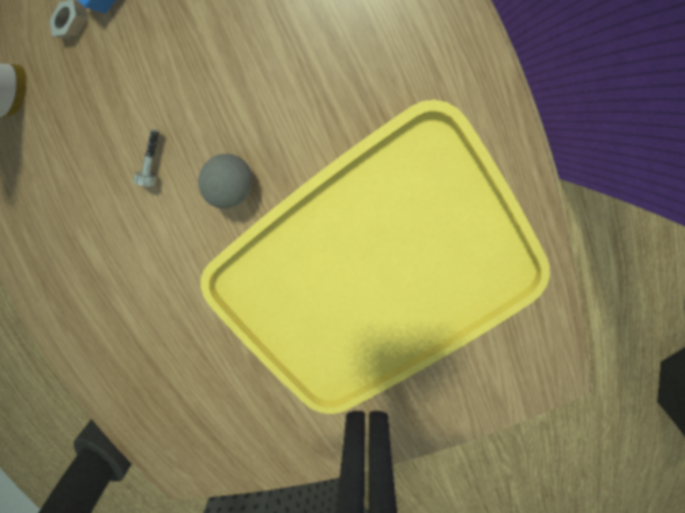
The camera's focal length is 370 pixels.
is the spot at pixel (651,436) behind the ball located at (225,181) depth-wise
yep
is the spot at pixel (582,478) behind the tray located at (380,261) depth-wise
yep
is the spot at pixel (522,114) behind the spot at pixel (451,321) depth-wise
nope
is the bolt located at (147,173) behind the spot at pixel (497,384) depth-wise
nope
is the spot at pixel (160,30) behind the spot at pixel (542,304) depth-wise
nope
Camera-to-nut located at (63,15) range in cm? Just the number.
21.2
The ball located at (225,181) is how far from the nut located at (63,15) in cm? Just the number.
24.4
